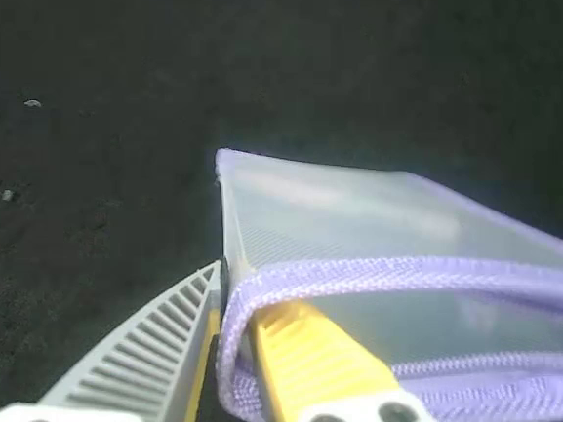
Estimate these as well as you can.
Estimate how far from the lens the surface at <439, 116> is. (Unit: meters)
0.295 m
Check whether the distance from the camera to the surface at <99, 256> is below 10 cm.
no
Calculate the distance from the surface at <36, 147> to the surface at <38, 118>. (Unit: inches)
0.7 in
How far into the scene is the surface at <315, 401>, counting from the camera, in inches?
3.2 in
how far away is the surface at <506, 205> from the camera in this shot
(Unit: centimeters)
29.3 cm
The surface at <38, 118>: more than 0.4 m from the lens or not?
no
